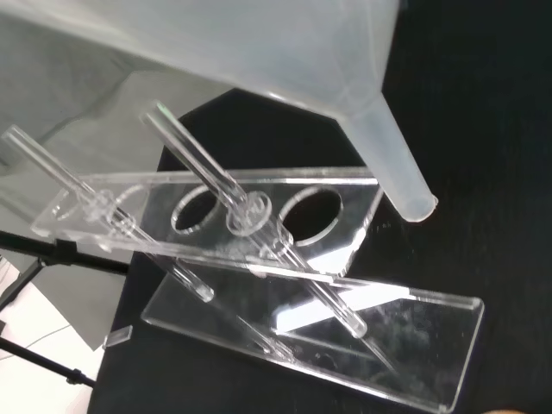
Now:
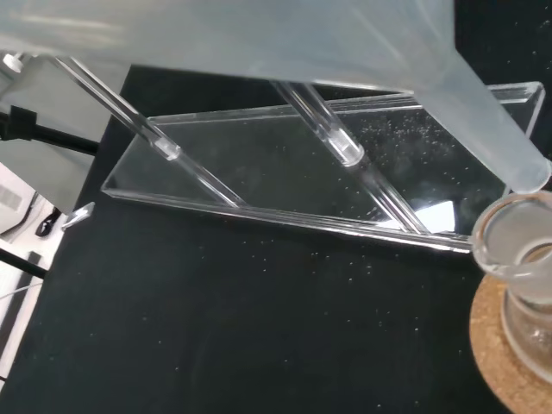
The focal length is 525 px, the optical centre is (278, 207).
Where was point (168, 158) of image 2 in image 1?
[204, 299]
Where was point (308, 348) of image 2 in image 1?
out of view
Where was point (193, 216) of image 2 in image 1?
[231, 355]
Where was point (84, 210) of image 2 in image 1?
[123, 332]
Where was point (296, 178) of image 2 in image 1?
[316, 338]
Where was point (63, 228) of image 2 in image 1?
[104, 347]
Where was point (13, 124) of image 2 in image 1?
[58, 253]
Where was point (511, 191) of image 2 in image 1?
[466, 377]
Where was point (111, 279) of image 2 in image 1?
[161, 402]
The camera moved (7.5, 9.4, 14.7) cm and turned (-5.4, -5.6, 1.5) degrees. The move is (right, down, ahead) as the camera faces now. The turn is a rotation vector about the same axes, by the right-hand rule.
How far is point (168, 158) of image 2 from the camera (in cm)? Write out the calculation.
Match in image 1: (204, 299)
Lens distortion: small
Corrected for the turn = (204, 299) rotated by (5.4, 5.6, -1.5) degrees = (258, 249)
Shift in y = 249 - 158 = 91 px
Pixels from centre = 249 - 207 = 42 px
Depth = (focal length * move down - pixels from centre * move ahead) / shift = (525 * 9.4 - 42 * 14.7) / 91 = (4935 - 617.4) / 91 = 4317.6 / 91 = 47.4 cm
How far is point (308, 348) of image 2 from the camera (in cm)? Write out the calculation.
Match in image 1: out of view, so can't triangulate
Depth: about 27.3 cm
